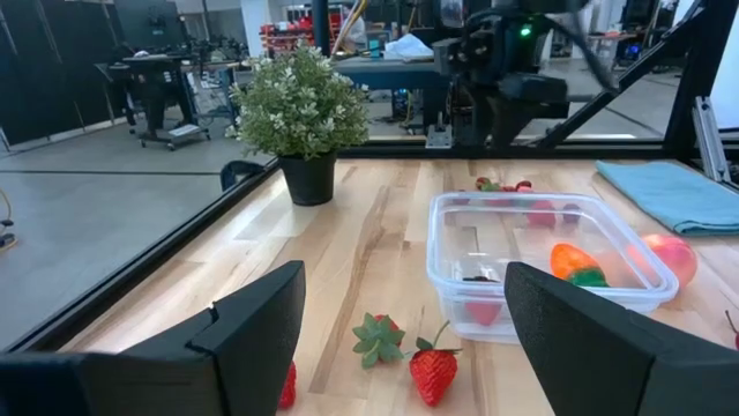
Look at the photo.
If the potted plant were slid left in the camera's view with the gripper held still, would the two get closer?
No.
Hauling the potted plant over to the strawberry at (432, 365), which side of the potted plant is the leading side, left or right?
Right.
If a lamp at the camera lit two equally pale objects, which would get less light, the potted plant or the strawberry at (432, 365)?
The potted plant.
